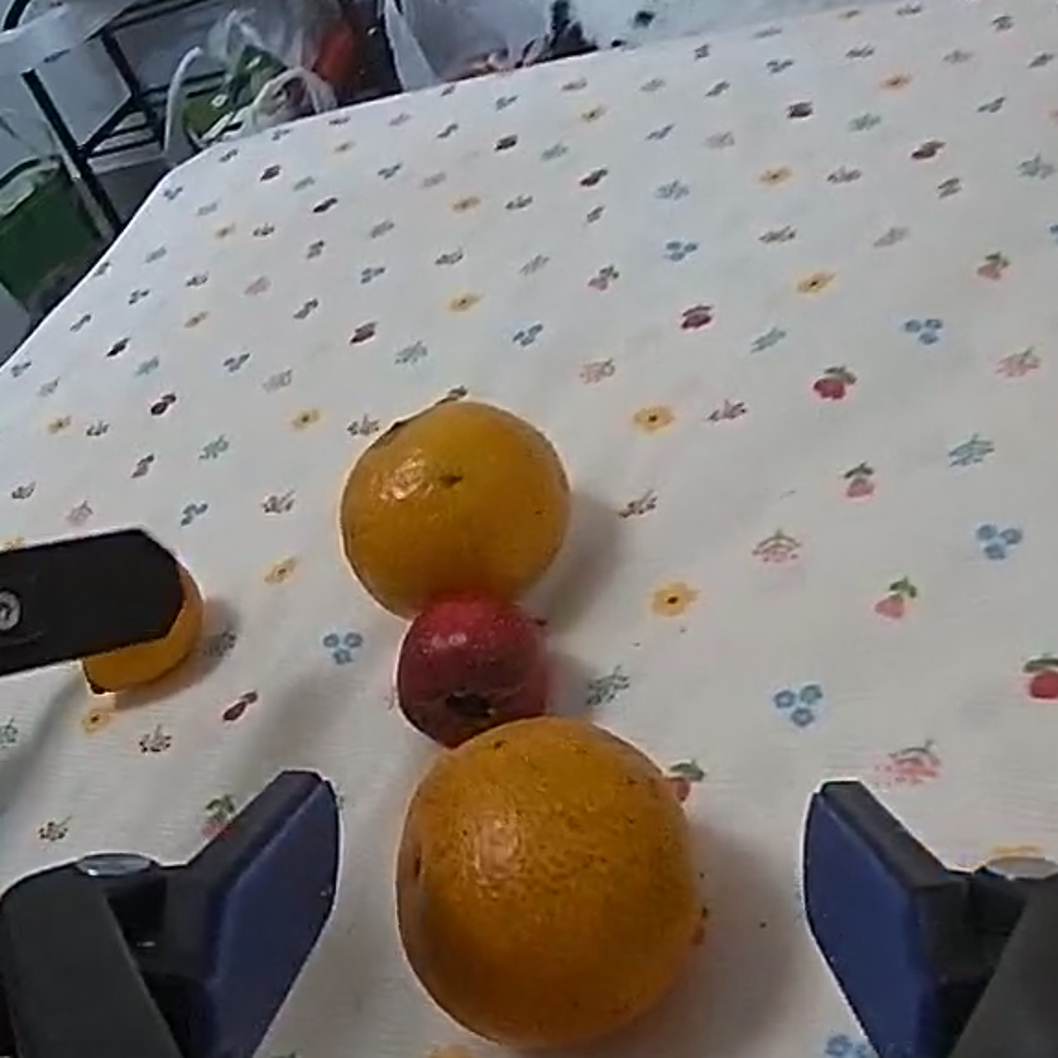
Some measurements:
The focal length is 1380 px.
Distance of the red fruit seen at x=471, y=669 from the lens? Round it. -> About 21 centimeters
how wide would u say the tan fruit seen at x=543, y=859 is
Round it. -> About 4 centimeters
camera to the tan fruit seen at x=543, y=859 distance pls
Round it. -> About 16 centimeters
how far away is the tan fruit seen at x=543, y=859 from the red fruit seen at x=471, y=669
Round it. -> About 6 centimeters
